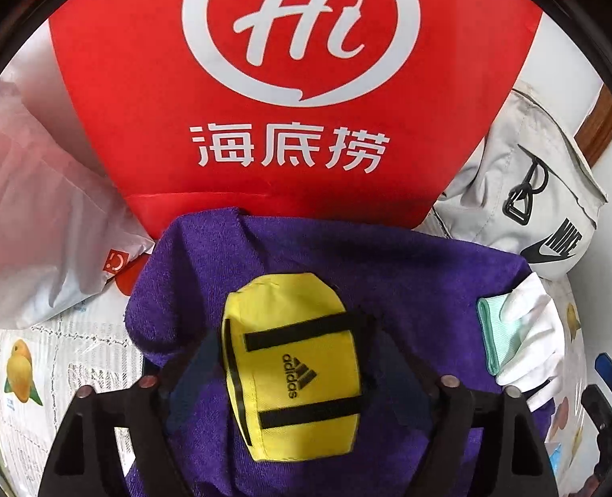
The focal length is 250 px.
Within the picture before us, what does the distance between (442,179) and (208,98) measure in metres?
0.139

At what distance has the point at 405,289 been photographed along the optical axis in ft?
0.592

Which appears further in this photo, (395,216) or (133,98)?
(395,216)

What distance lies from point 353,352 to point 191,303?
0.101 metres

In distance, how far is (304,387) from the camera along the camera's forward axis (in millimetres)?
115

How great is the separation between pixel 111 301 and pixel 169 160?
12.0 cm

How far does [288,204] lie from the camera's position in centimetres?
15.2

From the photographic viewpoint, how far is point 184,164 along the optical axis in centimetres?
11.6

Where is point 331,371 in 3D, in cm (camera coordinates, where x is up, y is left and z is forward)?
(-6.7, -1.4, 12.1)

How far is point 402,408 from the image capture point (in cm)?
7.4

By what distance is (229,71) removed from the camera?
0.245ft

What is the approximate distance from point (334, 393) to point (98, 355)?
0.561 ft

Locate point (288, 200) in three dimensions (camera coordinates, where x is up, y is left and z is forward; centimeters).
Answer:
(2.9, 1.1, 14.9)

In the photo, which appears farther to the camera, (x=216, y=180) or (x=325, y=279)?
(x=325, y=279)

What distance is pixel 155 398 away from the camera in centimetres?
5.8

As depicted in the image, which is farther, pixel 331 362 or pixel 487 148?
pixel 487 148

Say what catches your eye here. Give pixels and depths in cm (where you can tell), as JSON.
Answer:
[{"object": "grey Nike bag", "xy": [543, 196]}, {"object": "mint cloth", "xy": [491, 332], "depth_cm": 16.7}, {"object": "translucent plastic bag", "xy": [43, 212]}, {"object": "purple towel", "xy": [403, 276], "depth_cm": 18.3}, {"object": "white glove", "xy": [531, 336]}, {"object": "fruit-print tablecloth", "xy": [63, 368]}]

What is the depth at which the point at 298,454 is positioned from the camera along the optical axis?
9.7 cm
